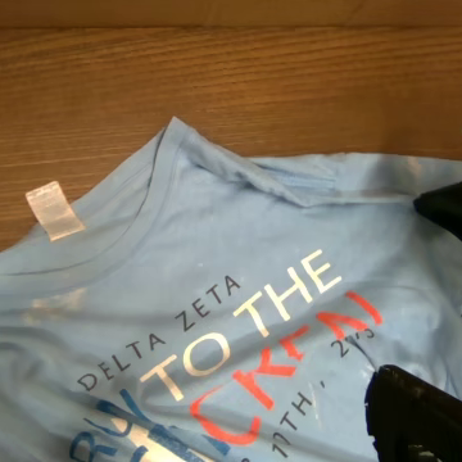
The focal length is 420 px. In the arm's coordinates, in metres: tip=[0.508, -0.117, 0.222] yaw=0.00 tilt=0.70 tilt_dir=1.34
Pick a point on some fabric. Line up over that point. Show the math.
Fabric: at (179, 335)
Going straight down, the gripper lands at: (112, 343)
Error right in the picture ≈ 0.050 m
Error up in the picture ≈ 0.006 m
Picture right, in the arm's axes = (cos(yaw), sin(yaw)) = (cos(0.00), sin(0.00)) = (1.000, 0.000)
Picture up, in the arm's axes = (-sin(yaw), cos(yaw)) = (0.000, 1.000)
Move = error right × picture right + error up × picture up = 0.050 × (1.000, 0.000) + 0.006 × (0.000, 1.000) = (0.050, 0.006) m
Goal = tip + move = (0.508, -0.117) + (0.050, 0.006) = (0.558, -0.111) m
Distance to move = √(0.050² + 0.006²) = 0.050 m
Lined up before the move (within 0.02 m)? 0.050 ≥ 0.02, so no
